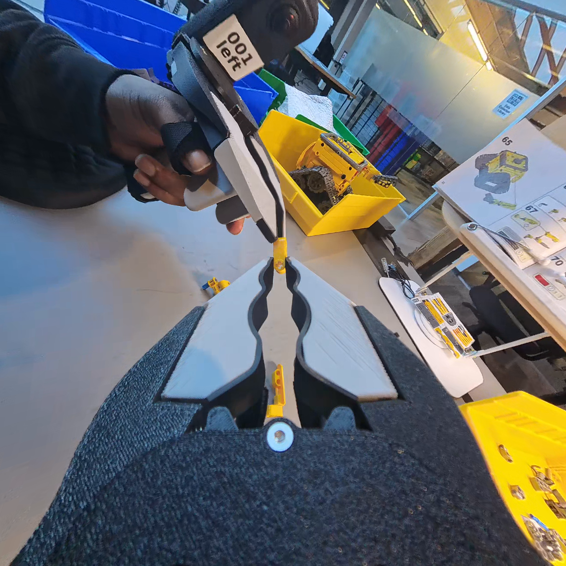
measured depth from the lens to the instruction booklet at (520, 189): 33 cm
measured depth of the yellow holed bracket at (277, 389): 22 cm
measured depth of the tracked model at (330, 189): 43 cm
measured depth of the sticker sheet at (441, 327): 45 cm
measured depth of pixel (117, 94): 17 cm
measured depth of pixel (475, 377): 43 cm
